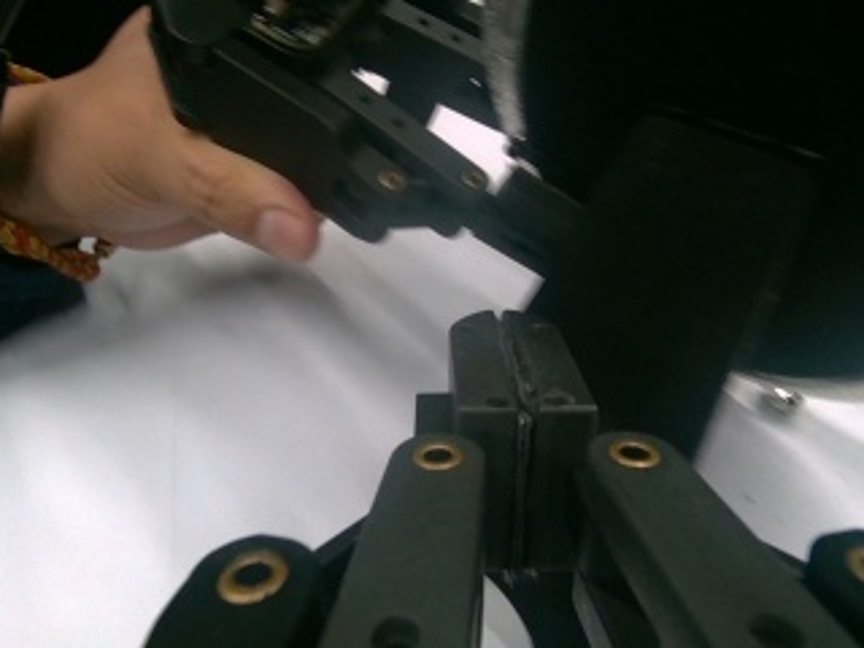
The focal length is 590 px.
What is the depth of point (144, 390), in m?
0.217
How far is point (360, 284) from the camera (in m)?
0.251
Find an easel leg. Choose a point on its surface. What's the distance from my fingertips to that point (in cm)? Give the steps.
Where the fingertips would meet: at (493, 357), depth ≈ 11.2 cm
Easel leg: at (673, 298), depth ≈ 12.4 cm
Ahead = object depth − fingertip depth = 12.4 − 11.2 = 1.2 cm
Right of the fingertips ≈ 3.9 cm
Down from the fingertips ≈ -1.2 cm
Distance = √(ahead² + right² + down²) = √(1.2² + 3.9² + (-1.2)²) = 4.3 cm
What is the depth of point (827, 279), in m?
0.135
